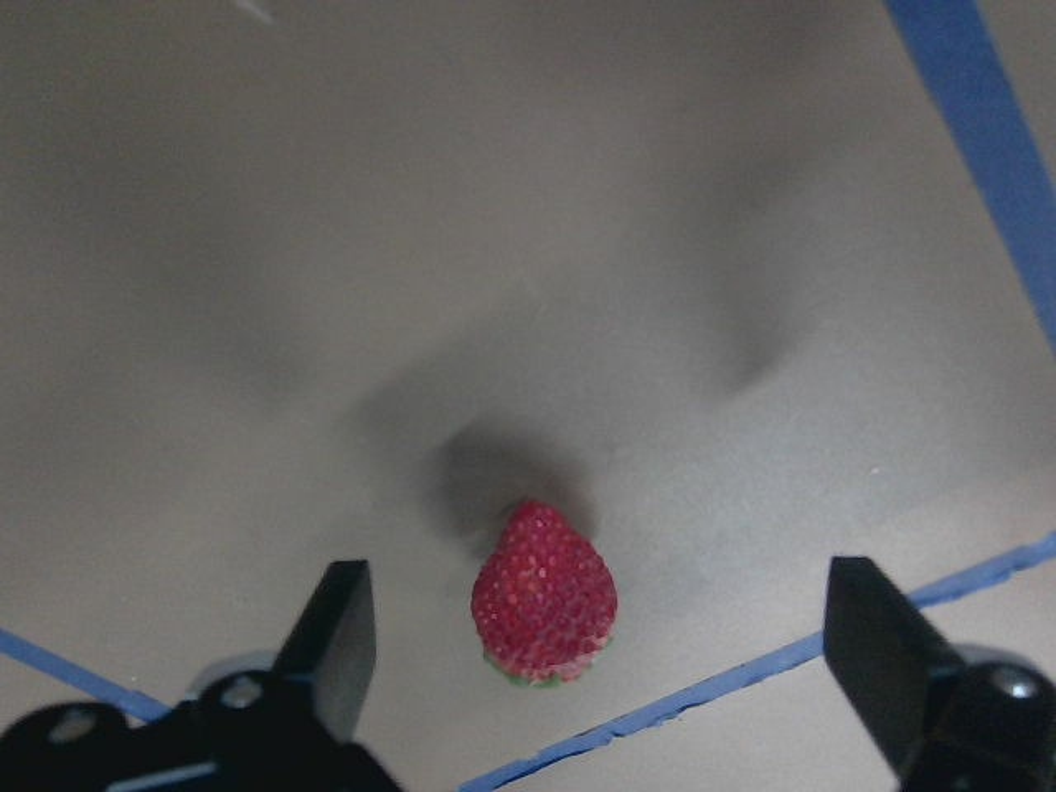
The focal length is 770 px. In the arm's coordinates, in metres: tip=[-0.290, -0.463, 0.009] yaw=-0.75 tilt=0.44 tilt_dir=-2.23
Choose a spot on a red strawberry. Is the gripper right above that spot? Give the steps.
Red strawberry: pixel (545, 589)
Spot straight below the gripper: (596, 581)
Offset right in the picture ≈ -0.011 m
Offset up in the picture ≈ 0.002 m
Picture right, in the arm's axes = (cos(yaw), sin(yaw)) = (cos(-0.75), sin(-0.75)) = (0.732, -0.682)
Picture up, in the arm's axes = (-sin(yaw), cos(yaw)) = (0.682, 0.732)
Move = offset right * picture right + offset up * picture up = -0.011 * (0.732, -0.682) + 0.002 * (0.682, 0.732) = (-0.007, 0.009) m
Goal = tip + move = (-0.290, -0.463) + (-0.007, 0.009) = (-0.297, -0.454) m
Distance to move = sqrt((-0.007)^2 + 0.009^2) = 0.011 m
Lined up (within 0.02 m)? 0.011 < 0.02, so yes
